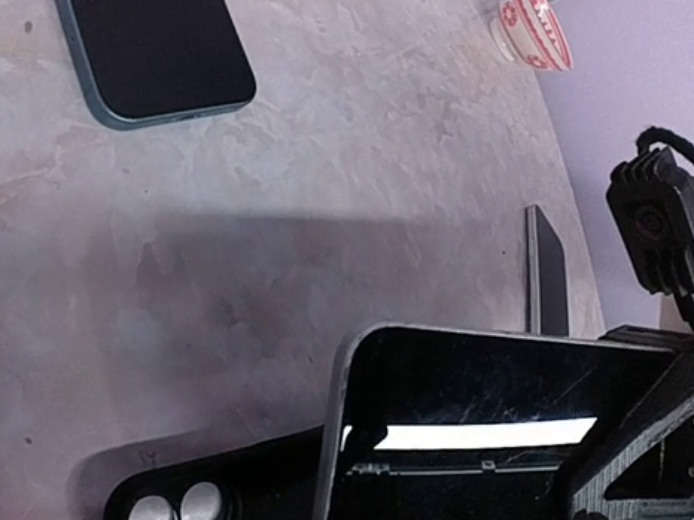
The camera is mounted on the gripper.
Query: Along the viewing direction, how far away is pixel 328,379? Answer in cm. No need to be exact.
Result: 20 centimetres
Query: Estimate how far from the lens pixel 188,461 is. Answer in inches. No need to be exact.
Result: 5 inches
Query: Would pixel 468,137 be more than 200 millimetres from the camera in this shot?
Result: yes
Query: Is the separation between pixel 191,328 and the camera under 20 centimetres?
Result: yes
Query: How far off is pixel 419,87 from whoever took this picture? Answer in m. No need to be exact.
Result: 0.32 metres
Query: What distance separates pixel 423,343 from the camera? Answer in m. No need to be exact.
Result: 0.13 metres
